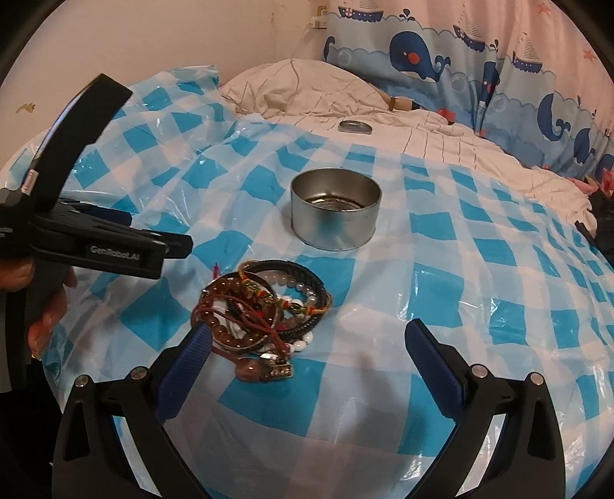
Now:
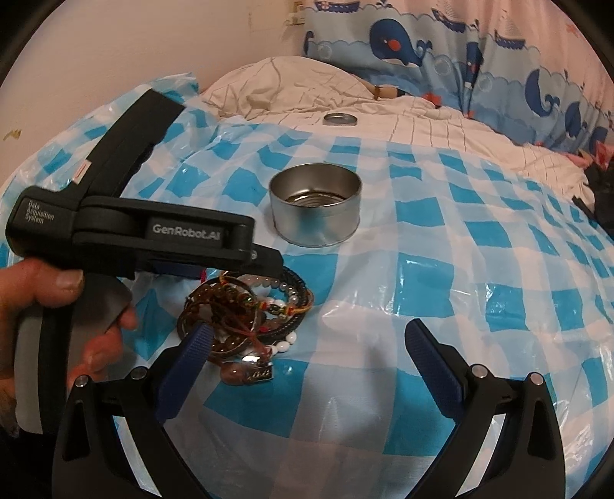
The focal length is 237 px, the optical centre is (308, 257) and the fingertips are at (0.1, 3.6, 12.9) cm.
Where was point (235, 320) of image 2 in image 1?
[255, 316]
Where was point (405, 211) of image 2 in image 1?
[419, 223]
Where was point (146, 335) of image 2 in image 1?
[156, 327]
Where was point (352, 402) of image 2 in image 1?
[369, 403]
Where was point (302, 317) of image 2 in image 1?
[320, 318]
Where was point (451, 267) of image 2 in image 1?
[461, 280]
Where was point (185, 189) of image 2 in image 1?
[202, 181]
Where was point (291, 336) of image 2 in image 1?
[308, 336]
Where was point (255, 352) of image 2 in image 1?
[274, 349]
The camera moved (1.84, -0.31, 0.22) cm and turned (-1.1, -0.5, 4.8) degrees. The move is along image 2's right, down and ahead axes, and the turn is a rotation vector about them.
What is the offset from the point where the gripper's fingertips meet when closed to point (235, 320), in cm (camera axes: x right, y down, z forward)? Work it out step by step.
In image 1: (255, 316)
Lens distortion: too large to triangulate
Depth by eye ≈ 15.6 cm
Right of the camera ≈ -5.1 cm
Down from the camera ≈ 4.4 cm
Offset = (right, down, depth) − fingertips = (-5.1, 4.4, 15.6) − (0.1, 3.6, 12.9) = (-5.2, 0.8, 2.7) cm
Between the fingers? no
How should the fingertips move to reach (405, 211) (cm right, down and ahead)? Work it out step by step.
In image 1: (419, 223)
Lens distortion: too large to triangulate
Depth by eye ≈ 25.6 cm
Right of the camera ≈ 11.3 cm
Down from the camera ≈ -5.4 cm
Offset = (right, down, depth) − fingertips = (11.3, -5.4, 25.6) − (0.1, 3.6, 12.9) = (11.2, -9.0, 12.7) cm
Between the fingers? no
